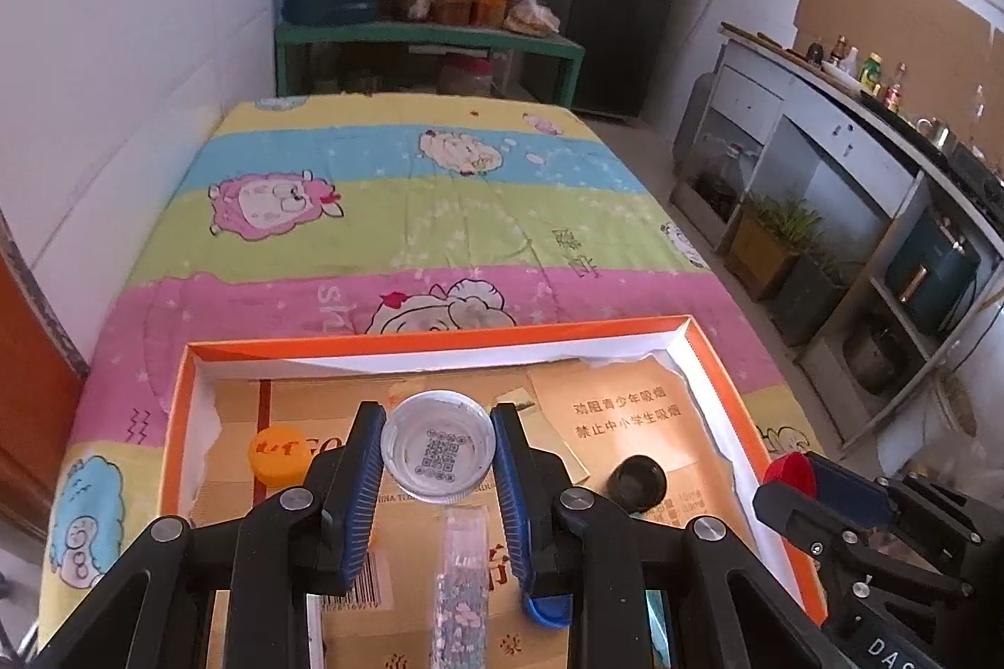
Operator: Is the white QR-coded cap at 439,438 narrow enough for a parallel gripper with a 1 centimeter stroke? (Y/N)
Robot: N
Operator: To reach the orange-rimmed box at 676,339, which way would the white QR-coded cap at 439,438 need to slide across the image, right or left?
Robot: right
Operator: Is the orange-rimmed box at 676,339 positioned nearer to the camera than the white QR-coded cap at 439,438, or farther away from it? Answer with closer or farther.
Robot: farther
